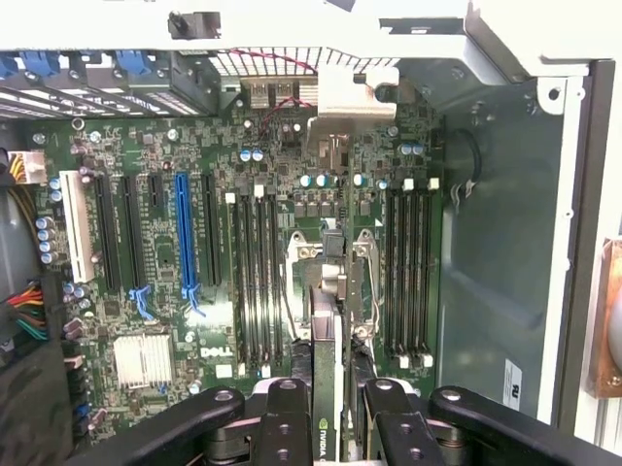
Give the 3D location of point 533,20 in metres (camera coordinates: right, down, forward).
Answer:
(0.089, -0.087, 0.151)

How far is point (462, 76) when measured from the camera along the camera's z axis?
0.185m

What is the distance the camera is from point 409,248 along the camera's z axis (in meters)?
0.317

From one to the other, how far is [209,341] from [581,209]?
0.276 metres

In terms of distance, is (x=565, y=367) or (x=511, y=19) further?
(x=565, y=367)

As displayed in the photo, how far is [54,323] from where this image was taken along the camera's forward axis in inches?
11.56

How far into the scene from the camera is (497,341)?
0.240 meters

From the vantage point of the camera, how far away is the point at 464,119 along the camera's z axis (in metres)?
0.266

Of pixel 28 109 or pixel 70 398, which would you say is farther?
pixel 70 398

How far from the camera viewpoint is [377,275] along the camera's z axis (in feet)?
1.048

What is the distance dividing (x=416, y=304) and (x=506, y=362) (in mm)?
102

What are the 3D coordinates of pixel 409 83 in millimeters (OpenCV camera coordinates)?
(70, -109, 270)

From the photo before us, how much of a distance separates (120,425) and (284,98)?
0.309m

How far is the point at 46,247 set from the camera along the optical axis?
0.294 meters

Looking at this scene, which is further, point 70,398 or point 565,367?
point 70,398

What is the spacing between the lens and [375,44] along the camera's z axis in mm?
161

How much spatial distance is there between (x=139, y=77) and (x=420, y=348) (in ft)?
0.937

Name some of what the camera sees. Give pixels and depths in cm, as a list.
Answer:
- green motherboard (243, 145): 29.6 cm
